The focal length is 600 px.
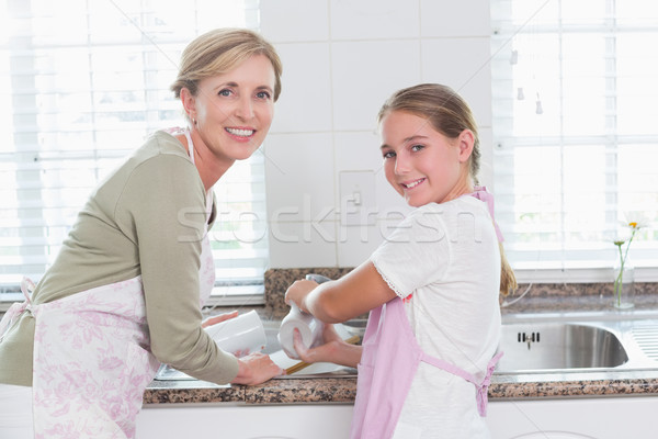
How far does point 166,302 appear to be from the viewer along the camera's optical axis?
0.90m

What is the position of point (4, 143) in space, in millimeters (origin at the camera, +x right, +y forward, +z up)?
(-953, 1778, 224)

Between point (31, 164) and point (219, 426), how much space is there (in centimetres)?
107

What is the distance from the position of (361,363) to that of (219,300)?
802 mm

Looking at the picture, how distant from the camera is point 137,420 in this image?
1.16 meters

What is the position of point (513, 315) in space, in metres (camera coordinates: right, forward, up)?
(0.47, 1.54, -0.24)

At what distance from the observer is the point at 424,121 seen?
978 millimetres

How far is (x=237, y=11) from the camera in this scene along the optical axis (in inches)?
67.0

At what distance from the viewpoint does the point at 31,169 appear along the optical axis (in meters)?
1.78

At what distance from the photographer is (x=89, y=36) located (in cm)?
174

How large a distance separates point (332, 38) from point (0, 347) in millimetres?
1086

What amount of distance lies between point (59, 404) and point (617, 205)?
4.93ft

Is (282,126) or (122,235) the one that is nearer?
(122,235)

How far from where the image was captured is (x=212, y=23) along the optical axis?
1711 mm

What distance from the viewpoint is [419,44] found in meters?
1.60

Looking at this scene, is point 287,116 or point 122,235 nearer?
point 122,235

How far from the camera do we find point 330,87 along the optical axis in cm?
162

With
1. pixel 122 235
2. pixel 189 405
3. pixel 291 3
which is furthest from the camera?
pixel 291 3

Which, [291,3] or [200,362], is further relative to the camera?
[291,3]

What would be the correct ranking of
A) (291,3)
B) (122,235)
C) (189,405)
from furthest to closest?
(291,3) > (189,405) > (122,235)

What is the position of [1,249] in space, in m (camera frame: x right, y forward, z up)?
(-0.97, 1.79, -0.09)

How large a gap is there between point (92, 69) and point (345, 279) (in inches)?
45.1

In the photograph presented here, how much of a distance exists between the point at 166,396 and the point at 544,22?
1.38 m
